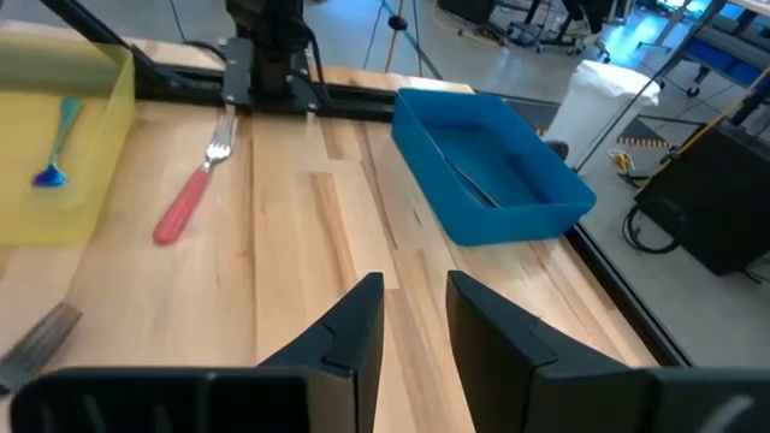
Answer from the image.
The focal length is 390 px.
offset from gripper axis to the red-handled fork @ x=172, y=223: 20.7 centimeters to the left, 7.6 centimeters down
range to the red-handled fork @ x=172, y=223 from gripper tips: 32.8 centimeters
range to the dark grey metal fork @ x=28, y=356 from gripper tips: 29.3 centimeters
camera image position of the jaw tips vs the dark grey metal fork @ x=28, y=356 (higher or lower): higher
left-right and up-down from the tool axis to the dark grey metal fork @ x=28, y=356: 24.4 centimeters to the left, 11.9 centimeters down
